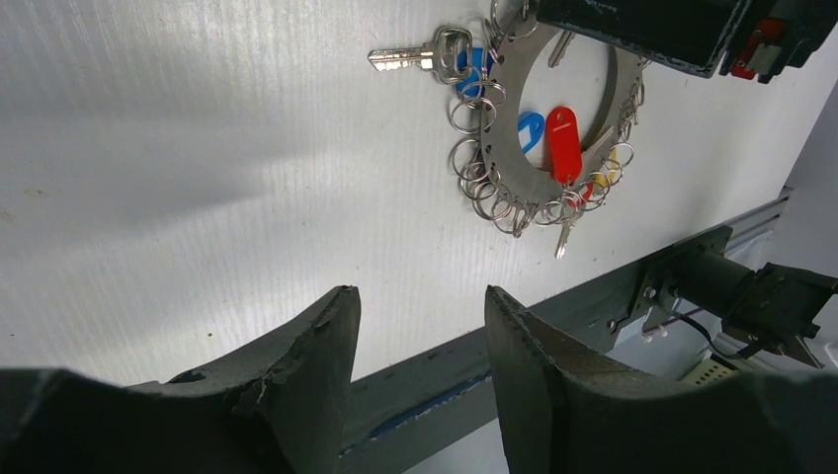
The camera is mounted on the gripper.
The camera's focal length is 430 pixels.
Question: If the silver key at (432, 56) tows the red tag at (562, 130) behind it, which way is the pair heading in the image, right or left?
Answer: left

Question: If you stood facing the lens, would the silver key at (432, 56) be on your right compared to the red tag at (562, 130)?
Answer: yes

